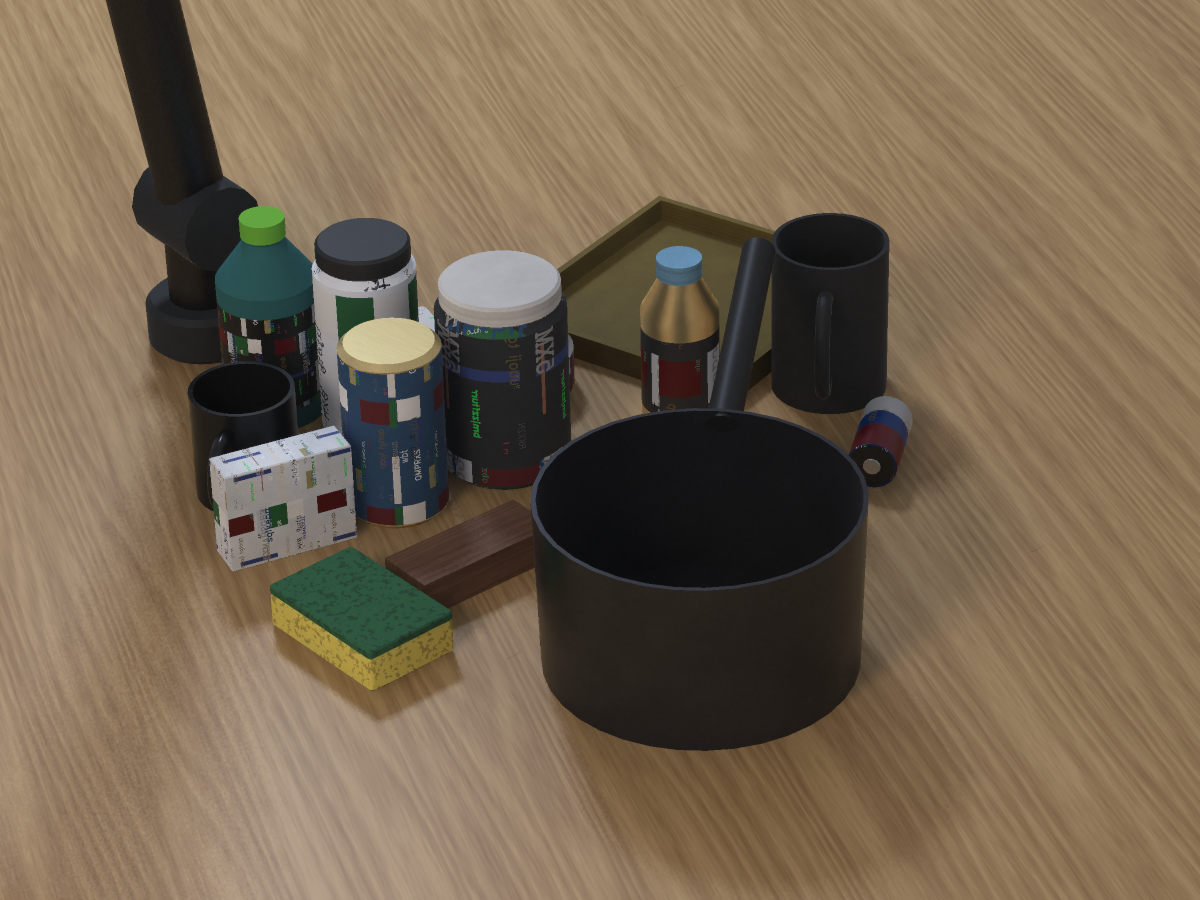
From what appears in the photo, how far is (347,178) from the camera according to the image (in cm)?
290.4

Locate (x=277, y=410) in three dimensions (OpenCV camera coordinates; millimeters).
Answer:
(-205, -25, 2482)

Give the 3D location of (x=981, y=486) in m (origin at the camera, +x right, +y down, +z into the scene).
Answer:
(0.246, 0.024, 2.525)

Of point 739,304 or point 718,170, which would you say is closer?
point 739,304

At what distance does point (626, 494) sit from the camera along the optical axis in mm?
2409

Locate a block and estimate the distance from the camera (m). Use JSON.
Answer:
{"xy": [469, 555], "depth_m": 2.424}

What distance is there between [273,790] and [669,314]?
459 millimetres

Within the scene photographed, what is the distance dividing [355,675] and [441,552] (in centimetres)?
11.6

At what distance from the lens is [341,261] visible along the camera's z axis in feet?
8.226

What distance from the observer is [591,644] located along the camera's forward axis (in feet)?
7.465

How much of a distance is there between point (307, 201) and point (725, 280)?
33.3 cm

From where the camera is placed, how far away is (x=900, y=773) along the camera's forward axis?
2265mm

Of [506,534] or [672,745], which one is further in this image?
[506,534]

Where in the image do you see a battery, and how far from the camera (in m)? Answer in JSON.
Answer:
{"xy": [881, 439], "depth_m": 2.515}

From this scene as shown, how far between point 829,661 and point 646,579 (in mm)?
181

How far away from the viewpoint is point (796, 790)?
2.253 metres

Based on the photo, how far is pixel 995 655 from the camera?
236.3 centimetres

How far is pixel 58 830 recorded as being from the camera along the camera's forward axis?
7.335 feet

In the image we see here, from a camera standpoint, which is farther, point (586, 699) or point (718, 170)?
point (718, 170)
